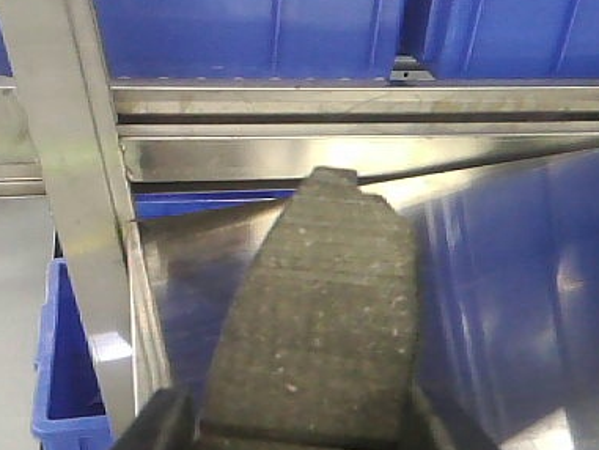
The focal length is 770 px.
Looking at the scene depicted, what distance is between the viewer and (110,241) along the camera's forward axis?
25.48 inches

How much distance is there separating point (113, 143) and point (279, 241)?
0.50 metres

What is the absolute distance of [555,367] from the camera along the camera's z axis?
461 mm

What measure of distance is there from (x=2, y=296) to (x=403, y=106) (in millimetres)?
1547

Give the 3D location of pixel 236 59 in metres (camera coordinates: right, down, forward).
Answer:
(-0.060, -0.159, 0.750)

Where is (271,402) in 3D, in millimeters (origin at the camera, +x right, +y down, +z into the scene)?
(-4, 27, 118)

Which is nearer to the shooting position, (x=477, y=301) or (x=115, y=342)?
(x=477, y=301)

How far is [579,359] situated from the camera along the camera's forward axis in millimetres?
465

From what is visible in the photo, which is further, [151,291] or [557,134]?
[557,134]

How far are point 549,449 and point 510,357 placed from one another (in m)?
0.07

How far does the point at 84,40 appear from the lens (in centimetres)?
56.8

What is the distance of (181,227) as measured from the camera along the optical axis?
0.64 m

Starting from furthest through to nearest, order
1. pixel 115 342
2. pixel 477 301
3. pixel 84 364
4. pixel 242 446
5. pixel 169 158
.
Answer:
1. pixel 84 364
2. pixel 115 342
3. pixel 169 158
4. pixel 477 301
5. pixel 242 446

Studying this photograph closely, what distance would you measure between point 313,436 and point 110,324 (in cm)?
59.7

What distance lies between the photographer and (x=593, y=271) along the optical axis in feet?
1.79

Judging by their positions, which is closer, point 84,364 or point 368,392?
point 368,392

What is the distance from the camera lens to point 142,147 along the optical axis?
0.63 metres

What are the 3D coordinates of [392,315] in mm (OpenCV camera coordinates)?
(15, 14, 123)

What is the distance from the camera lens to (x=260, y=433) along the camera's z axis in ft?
0.38

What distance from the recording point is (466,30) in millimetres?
746

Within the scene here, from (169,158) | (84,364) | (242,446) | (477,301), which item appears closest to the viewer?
(242,446)

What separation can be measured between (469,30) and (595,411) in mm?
429

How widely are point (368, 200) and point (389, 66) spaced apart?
0.67 metres
